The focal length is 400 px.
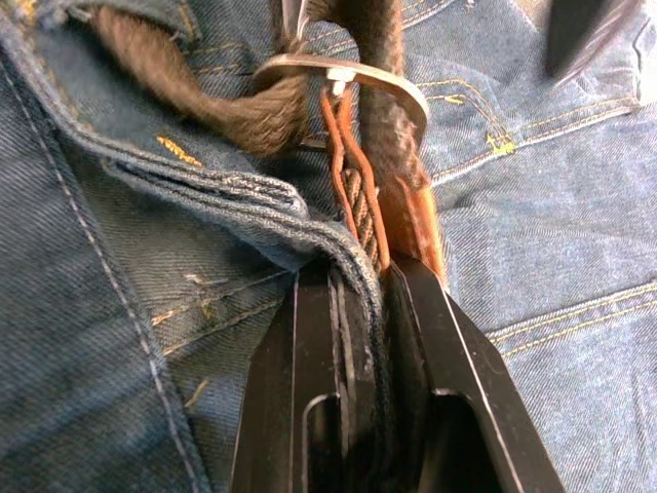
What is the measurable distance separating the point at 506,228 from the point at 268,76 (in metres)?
0.12

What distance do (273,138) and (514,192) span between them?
0.413 feet

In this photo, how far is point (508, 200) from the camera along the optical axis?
175 mm

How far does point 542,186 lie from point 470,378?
0.16 m

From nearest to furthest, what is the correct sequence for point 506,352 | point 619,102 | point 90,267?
point 90,267
point 506,352
point 619,102

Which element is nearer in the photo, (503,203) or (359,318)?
(359,318)

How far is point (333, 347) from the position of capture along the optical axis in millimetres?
61

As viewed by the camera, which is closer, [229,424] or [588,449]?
[229,424]

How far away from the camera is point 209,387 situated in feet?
0.30

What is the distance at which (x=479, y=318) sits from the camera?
14.8 centimetres

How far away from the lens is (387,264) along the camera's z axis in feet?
0.26

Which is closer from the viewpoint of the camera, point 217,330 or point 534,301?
point 217,330

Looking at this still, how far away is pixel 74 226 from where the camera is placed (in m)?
0.09

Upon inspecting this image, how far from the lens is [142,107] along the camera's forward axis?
0.276 ft

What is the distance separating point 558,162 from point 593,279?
2.36 inches

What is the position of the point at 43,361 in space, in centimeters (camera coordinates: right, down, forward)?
(-5.8, 2.4, 8.1)

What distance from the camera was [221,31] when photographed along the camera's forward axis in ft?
0.43

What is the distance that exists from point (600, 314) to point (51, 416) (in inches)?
8.04

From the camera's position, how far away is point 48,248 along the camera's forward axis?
88 millimetres

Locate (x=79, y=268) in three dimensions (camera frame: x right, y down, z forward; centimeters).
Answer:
(-5.6, 0.6, 8.9)

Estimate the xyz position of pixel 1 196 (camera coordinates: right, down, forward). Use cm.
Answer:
(-7.2, -1.0, 8.7)

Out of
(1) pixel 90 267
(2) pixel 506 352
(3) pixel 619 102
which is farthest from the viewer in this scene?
(3) pixel 619 102

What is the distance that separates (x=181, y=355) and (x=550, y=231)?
0.17 m
